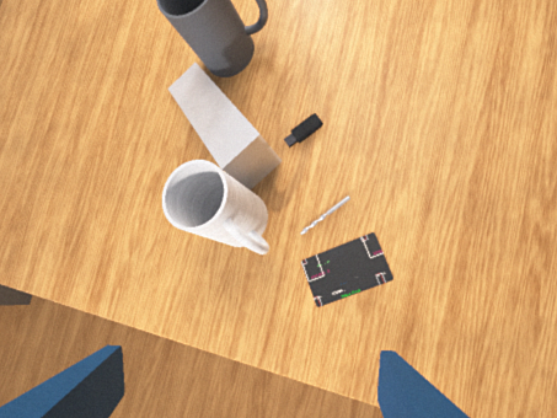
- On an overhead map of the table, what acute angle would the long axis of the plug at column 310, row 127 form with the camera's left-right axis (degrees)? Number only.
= 33
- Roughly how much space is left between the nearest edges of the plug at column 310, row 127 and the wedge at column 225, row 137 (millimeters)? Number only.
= 16
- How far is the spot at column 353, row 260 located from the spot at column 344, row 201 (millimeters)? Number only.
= 65
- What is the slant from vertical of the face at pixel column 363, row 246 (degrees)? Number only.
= 90
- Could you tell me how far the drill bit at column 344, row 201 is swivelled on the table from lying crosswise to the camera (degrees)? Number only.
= 34
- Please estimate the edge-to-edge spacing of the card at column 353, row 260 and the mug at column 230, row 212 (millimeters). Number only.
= 42
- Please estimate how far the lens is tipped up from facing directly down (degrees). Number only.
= 23
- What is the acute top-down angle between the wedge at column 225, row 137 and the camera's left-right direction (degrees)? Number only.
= 52
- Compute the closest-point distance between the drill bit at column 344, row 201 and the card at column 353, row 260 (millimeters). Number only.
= 27
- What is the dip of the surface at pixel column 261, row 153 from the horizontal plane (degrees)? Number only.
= 90
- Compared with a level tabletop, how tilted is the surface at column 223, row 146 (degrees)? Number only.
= 20
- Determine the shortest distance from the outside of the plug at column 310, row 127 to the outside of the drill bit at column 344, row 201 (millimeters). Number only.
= 86
